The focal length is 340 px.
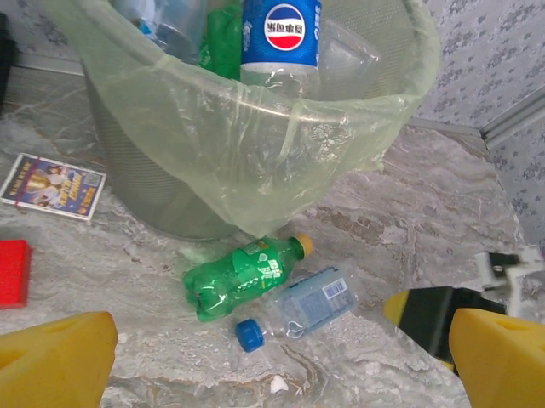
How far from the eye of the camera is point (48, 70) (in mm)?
432

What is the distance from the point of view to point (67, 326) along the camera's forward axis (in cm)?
7.9

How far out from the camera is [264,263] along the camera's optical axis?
36.8 cm

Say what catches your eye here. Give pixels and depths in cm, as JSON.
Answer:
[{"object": "small printed card", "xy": [53, 185], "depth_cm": 35.9}]

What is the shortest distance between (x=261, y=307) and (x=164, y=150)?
28.1cm

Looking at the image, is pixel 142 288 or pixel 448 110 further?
pixel 448 110

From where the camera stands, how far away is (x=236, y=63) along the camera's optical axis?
26.9 centimetres

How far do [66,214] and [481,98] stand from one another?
782mm

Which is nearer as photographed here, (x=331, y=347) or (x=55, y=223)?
(x=55, y=223)

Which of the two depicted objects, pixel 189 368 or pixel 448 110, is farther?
pixel 448 110

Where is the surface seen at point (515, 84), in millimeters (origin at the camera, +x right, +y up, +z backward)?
(489, 246, -675)

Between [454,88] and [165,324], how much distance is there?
2.179 ft

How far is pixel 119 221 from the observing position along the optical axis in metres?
0.388

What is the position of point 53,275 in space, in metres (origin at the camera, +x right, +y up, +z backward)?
(-0.230, -0.073, -0.340)

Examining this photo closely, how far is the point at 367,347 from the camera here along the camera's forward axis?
441 mm

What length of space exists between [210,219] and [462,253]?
1.534 feet

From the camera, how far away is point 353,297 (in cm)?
39.9

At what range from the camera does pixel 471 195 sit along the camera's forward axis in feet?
2.171
